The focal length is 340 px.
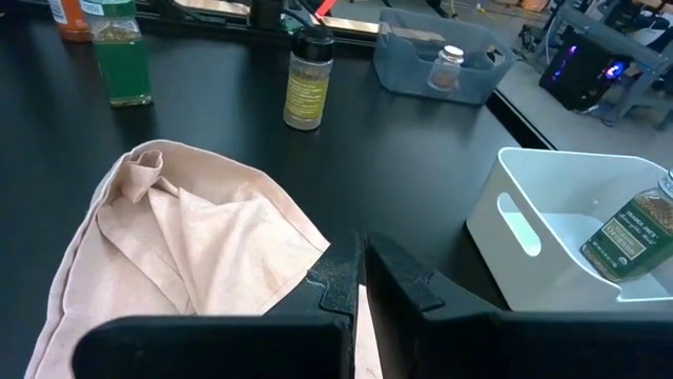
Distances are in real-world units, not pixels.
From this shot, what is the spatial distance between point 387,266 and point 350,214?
243 mm

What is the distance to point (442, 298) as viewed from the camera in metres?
0.064

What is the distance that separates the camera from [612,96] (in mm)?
2747

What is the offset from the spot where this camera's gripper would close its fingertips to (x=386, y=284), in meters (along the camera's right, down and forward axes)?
(0.001, 0.004, -0.030)

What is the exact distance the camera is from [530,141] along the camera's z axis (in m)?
0.479

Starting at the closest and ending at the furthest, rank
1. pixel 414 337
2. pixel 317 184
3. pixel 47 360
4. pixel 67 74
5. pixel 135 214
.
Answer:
1. pixel 414 337
2. pixel 47 360
3. pixel 135 214
4. pixel 317 184
5. pixel 67 74

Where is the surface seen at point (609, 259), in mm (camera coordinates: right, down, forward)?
(253, 68, 311)

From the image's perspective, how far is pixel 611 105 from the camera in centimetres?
275.5

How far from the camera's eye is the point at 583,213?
0.381 meters

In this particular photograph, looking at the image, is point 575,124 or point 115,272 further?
point 575,124

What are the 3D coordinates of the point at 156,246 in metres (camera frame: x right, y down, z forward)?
(-0.125, 0.043, 0.238)

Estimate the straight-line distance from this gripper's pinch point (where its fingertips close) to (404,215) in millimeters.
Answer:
232

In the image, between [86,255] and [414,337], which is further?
[86,255]

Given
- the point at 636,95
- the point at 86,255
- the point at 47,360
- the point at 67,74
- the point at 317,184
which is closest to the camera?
the point at 47,360

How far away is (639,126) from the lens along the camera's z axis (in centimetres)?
283.7

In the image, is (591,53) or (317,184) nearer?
(317,184)

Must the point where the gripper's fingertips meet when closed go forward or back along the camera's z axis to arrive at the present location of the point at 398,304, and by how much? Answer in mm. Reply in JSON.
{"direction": "back", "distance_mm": 38}

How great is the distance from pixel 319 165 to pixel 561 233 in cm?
26.3

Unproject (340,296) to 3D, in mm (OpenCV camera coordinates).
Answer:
(1, 21, 65)

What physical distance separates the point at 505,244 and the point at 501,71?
33.4 centimetres

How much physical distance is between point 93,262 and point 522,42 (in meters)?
4.377

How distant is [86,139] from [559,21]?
3995 millimetres

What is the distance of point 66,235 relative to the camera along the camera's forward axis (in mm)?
248

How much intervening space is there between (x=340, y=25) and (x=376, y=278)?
620 millimetres

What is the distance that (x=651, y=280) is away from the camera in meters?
0.328

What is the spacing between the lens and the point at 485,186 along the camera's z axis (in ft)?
1.004

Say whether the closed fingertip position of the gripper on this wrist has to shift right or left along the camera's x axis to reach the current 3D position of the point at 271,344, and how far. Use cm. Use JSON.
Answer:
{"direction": "left", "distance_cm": 1.7}
